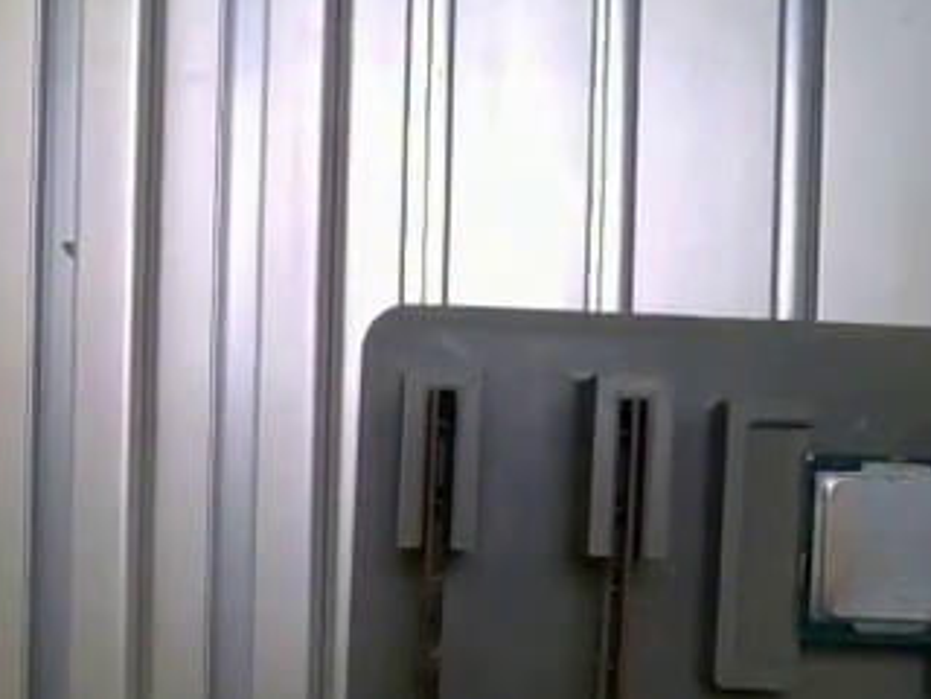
If the photo is cropped starting at the upper edge, would the square silver CPU chip near 891,551 be removed before the grey holder block near 763,435?
=> No
Does dragging the grey holder block near 763,435 leftward take it away from the middle of the image?
=> No
From the camera's own point of view, is the square silver CPU chip near 891,551 toward its left or right?
=> Right
